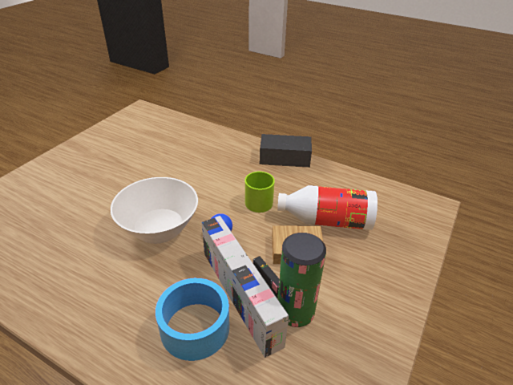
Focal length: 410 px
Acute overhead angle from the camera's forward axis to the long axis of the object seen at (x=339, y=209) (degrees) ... 84°
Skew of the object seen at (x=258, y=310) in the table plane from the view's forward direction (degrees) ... 29°
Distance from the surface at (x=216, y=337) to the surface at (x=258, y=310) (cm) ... 6.6 centimeters
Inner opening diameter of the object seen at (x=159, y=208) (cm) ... 13.3 centimeters
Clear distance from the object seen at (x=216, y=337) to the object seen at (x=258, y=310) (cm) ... 1.6 centimeters
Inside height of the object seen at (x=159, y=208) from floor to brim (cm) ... 4.9 centimeters
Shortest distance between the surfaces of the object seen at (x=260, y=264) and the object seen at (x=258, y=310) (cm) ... 2.3 centimeters
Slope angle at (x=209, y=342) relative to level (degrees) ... 90°
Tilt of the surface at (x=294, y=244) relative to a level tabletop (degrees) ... 0°
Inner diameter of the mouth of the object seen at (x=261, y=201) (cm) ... 4.8 centimeters
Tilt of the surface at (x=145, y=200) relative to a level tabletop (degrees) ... 59°
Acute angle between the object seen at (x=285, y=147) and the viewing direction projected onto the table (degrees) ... 87°
